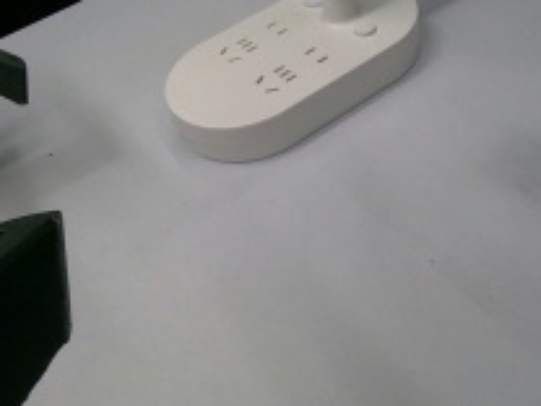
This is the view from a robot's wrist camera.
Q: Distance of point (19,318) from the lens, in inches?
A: 3.1
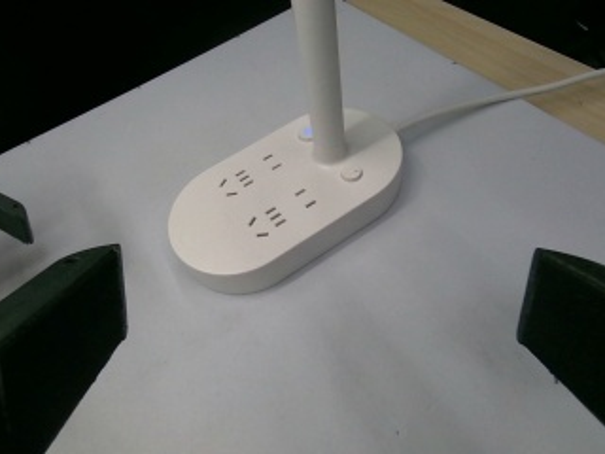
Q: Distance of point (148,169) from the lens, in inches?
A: 14.4
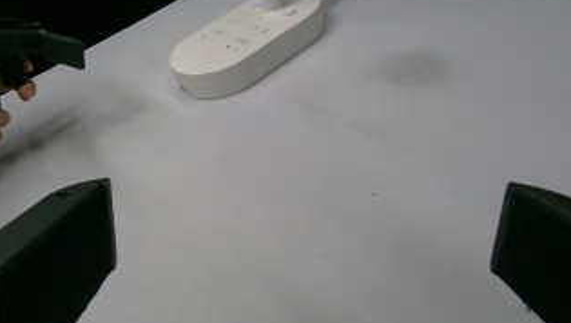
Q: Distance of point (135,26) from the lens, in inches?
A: 22.4
